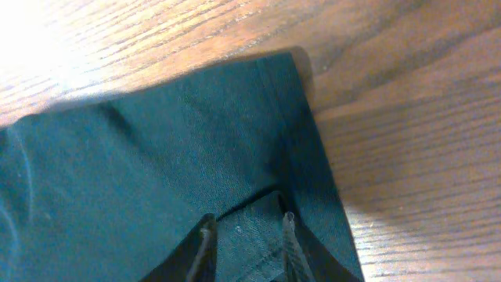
Question: Distance the end effector must still advance to come level with the cloth located at (120,167)?
A: 8.1 centimetres
B: 5.1 centimetres
Answer: A

Question: Does aligning the hand with the cloth located at (120,167) involve moving right?
A: Yes
B: No
Answer: B

